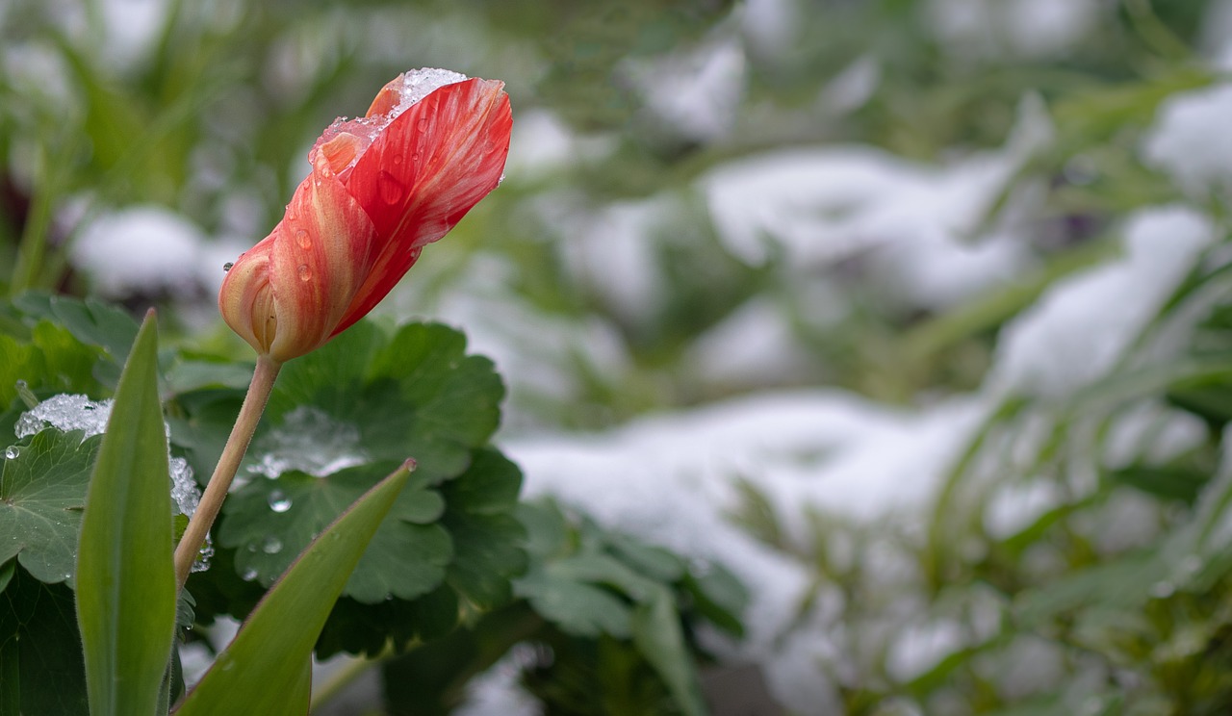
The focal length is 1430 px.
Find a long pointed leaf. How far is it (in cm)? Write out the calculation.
Pixel: (293, 620)
Edges: (223, 714), (403, 467)
Size in the image = sqrt((403 - 223)^2 + (714 - 467)^2) = 306 px
True size: about 4.9 cm
Distance = focal length * true size / size in the image = 1430 * 4.9 / 306 = 22.9 cm
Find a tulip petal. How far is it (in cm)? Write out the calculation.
Pixel: (427, 178)
Edges: (334, 333), (489, 82)
Size in the image = sqrt((489 - 334)^2 + (333 - 82)^2) = 295 px
True size: about 4.7 cm
Distance = focal length * true size / size in the image = 1430 * 4.7 / 295 = 22.8 cm
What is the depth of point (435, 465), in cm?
29.3
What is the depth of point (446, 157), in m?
0.225
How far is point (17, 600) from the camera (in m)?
0.242
